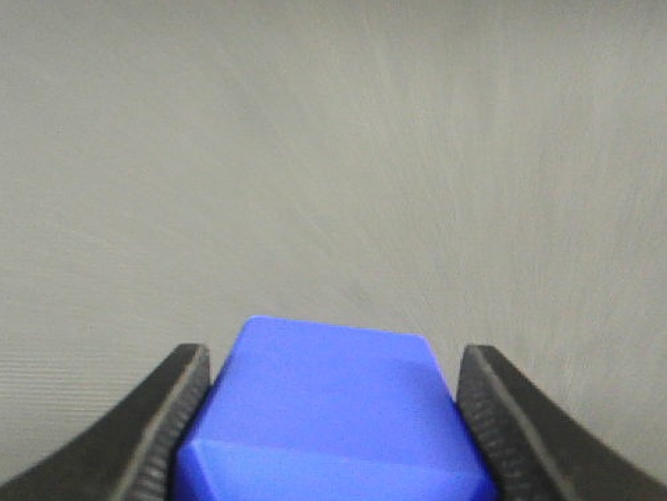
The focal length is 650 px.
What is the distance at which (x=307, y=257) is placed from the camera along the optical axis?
336 mm

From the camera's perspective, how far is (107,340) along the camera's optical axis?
1.099 feet

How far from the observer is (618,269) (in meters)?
0.326

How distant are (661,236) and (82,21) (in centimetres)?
32.7

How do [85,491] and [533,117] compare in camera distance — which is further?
[533,117]

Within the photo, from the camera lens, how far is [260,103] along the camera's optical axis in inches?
13.77

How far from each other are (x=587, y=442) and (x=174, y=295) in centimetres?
27.4

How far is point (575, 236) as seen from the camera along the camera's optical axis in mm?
330

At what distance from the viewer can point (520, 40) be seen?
0.347 metres

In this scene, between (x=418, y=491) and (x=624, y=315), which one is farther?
(x=624, y=315)

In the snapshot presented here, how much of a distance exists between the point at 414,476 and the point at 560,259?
260 millimetres

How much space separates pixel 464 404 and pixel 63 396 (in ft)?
0.896

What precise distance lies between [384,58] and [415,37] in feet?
0.068

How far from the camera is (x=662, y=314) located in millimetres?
322

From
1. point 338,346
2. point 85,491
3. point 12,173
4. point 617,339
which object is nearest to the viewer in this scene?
point 85,491

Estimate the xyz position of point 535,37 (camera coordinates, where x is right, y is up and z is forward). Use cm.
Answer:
(10.8, 11.4, 34.6)

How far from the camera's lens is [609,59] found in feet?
1.124

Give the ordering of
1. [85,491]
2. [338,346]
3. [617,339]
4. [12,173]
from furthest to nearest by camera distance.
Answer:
[12,173], [617,339], [338,346], [85,491]

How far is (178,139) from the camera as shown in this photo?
349mm

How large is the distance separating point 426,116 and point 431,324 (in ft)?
0.358

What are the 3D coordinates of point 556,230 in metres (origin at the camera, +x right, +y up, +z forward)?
(0.113, 0.010, 0.331)

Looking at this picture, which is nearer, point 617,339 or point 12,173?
point 617,339

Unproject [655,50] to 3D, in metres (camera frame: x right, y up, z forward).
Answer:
(0.169, 0.105, 0.342)
